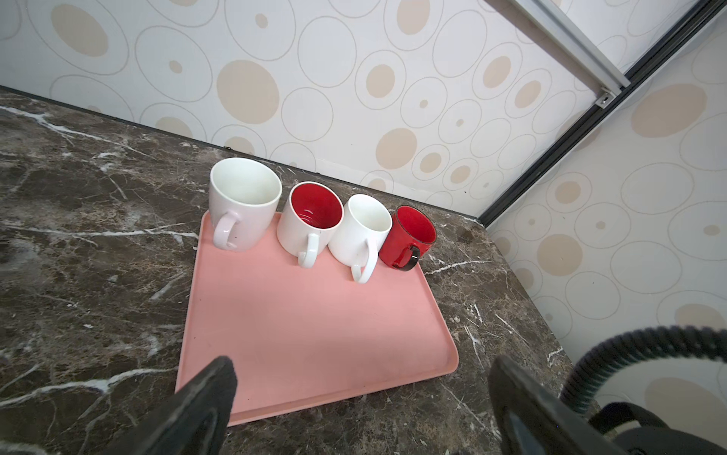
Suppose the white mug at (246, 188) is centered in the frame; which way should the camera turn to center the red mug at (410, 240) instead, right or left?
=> Right.
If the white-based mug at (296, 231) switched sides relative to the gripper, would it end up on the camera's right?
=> Yes.
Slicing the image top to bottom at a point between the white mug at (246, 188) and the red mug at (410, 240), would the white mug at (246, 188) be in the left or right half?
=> Left.
